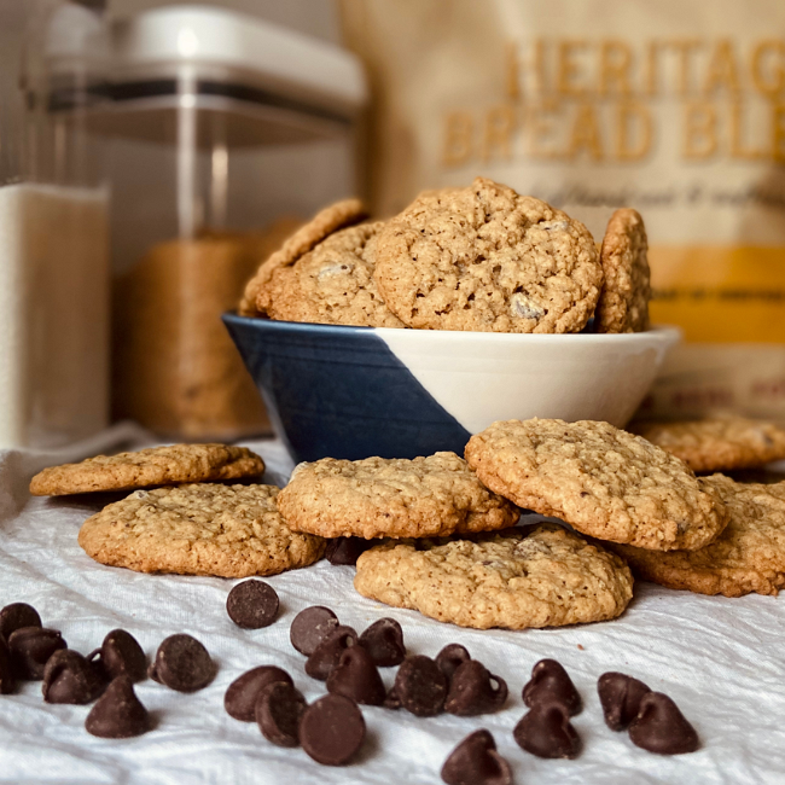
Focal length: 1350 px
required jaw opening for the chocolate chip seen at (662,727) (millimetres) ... 16
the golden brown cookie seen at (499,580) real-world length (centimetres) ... 7.5
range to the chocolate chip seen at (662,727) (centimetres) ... 31.1
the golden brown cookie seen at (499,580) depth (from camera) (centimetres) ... 36.3
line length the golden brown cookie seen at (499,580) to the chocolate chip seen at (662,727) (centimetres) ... 6.7
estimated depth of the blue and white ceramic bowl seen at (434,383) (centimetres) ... 41.5
